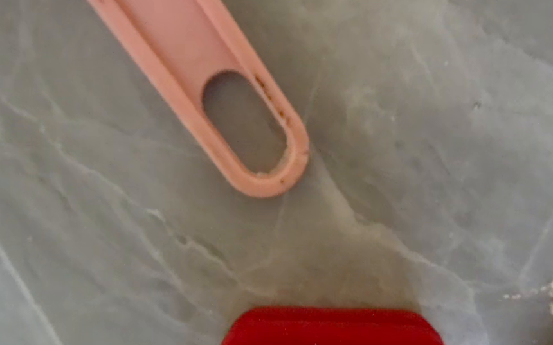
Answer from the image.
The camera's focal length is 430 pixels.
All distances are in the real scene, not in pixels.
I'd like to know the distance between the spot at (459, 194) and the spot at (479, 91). 2.4 centimeters
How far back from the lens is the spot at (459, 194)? 10.6 centimeters
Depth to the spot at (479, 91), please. 10.5 centimeters
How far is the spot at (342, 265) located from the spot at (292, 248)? 1.3 centimeters
